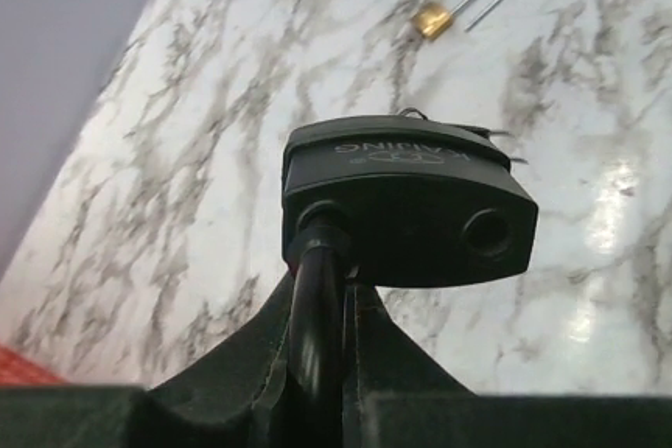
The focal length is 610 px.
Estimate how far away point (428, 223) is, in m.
0.124
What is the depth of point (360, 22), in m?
0.587
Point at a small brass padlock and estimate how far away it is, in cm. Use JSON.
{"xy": [434, 16], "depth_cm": 53.7}
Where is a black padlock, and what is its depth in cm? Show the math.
Location: (434, 213)
Edge pixels: (283, 202), (534, 202)
Apparent span = 534 − 283 = 251 px
Real span ≈ 5.1 cm
Depth = focal length × real span / apparent span = 610 × 5.1 / 251 = 12.4 cm
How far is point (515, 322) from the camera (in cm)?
42.0
